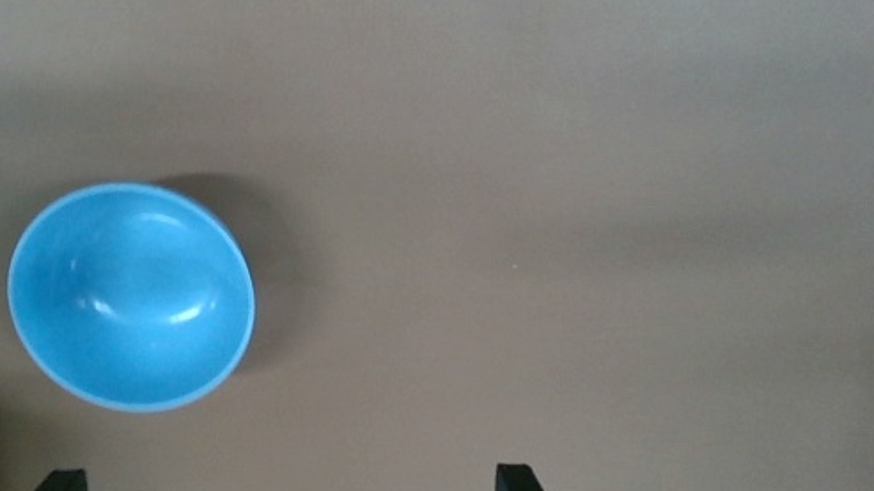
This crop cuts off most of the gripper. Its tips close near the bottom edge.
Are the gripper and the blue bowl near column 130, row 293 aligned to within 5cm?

no

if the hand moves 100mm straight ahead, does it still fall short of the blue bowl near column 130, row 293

yes

